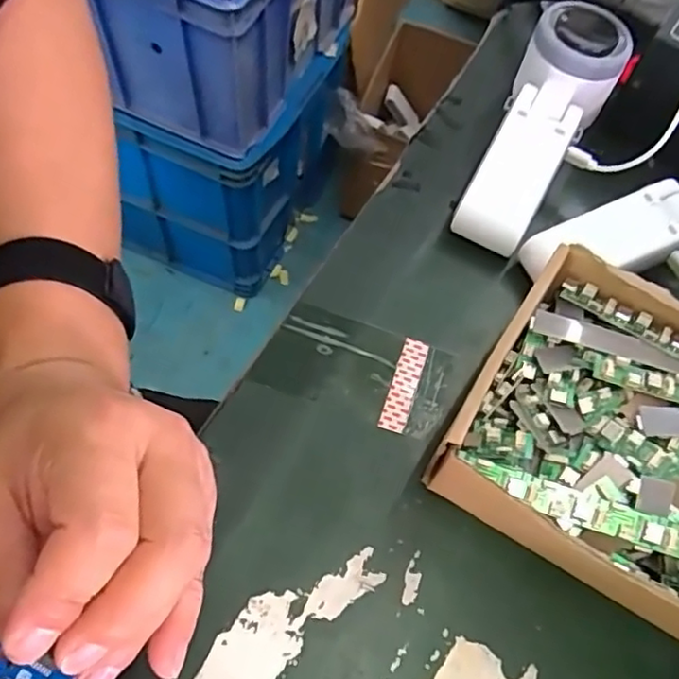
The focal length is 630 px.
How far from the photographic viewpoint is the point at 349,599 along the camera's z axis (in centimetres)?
26.8

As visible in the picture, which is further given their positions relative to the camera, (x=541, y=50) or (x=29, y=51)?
(x=541, y=50)

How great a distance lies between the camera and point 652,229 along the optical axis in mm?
361

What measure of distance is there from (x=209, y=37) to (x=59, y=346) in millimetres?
654

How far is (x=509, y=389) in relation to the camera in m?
0.305

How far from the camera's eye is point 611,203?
0.367 m

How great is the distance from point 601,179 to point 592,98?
0.050 meters

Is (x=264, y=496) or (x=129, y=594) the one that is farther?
(x=264, y=496)

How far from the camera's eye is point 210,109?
3.100 ft

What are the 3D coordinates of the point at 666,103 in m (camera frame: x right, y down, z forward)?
(0.196, -0.139, 0.393)

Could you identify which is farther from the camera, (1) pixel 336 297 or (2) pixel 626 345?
(1) pixel 336 297

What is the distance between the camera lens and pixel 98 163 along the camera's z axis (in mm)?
336

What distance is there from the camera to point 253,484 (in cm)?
28.9

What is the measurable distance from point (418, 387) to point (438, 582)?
9.9cm

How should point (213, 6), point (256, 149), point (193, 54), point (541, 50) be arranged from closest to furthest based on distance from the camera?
point (541, 50)
point (213, 6)
point (193, 54)
point (256, 149)

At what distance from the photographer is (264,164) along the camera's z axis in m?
1.005

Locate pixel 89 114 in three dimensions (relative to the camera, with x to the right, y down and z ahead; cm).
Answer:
(-12.3, -10.8, 33.8)

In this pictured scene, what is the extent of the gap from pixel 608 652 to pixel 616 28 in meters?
0.351

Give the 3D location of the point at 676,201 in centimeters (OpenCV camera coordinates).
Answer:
(19.3, -7.7, 36.6)

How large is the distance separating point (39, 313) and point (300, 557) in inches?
6.03

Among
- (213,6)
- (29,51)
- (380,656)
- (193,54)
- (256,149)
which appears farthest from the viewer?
(256,149)

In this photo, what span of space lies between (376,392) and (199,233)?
883mm

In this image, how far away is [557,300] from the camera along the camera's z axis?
1.060 feet
